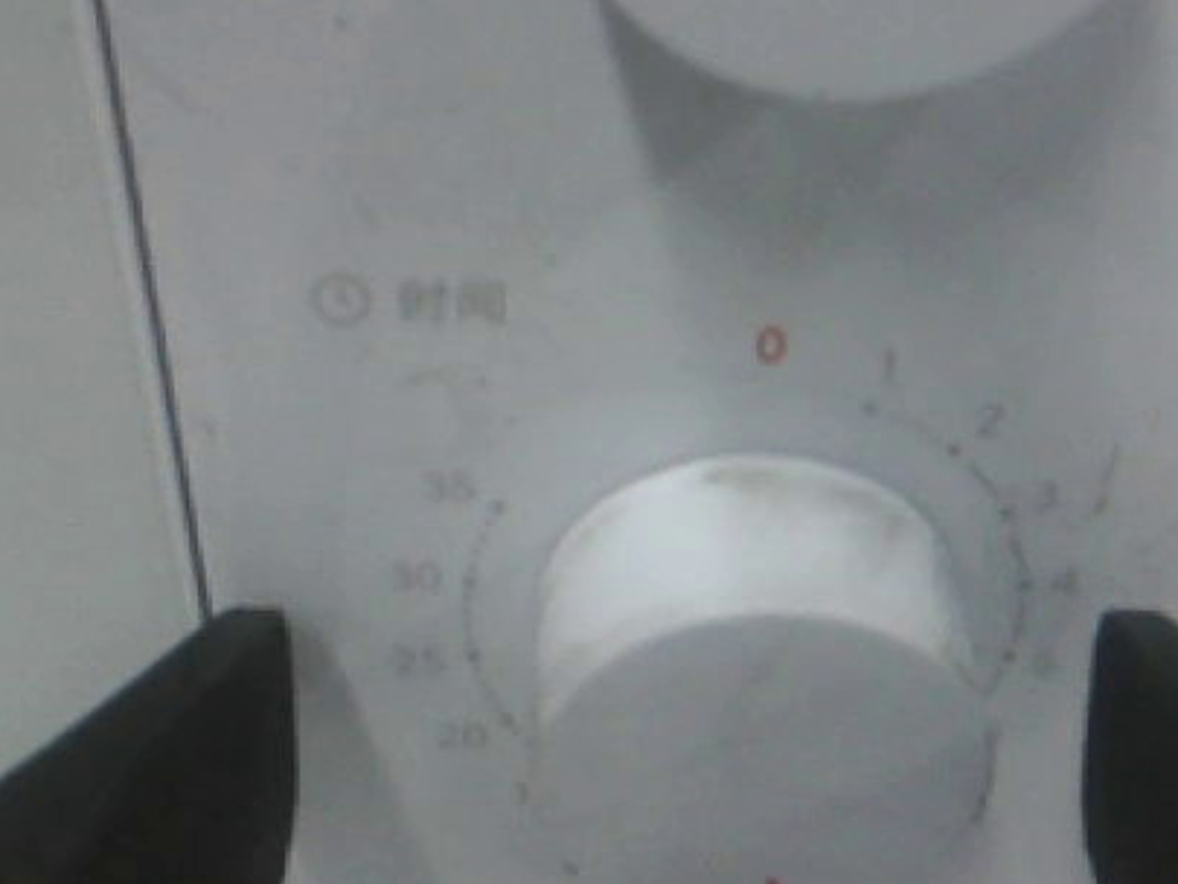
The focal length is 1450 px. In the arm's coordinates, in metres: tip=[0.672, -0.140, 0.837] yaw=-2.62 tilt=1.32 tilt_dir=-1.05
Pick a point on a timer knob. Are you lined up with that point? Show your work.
Timer knob: at (751, 623)
Where the gripper would land if lowered straight down: (699, 709)
Offset right in the picture ~ 0.003 m
Offset up in the picture ~ -0.006 m, ignoring height (the point only appears above the landing spot because of the viewpoint)
Picture right, in the arm's axes = (cos(yaw), sin(yaw)) = (cos(-2.62), sin(-2.62)) = (-0.867, -0.498)
Picture up, in the arm's axes = (-sin(yaw), cos(yaw)) = (0.498, -0.867)
Move = offset right * picture right + offset up * picture up = 0.003 * (-0.867, -0.498) + (-0.006) * (0.498, -0.867) = (-0.006, 0.004) m
New position = tip + move = (0.672, -0.140) + (-0.006, 0.004) = (0.666, -0.136) m
Length of the move = sqrt((-0.006)**2 + 0.004**2) = 0.007 m
Lined up (within 0.02 m)? 0.007 < 0.02, so yes
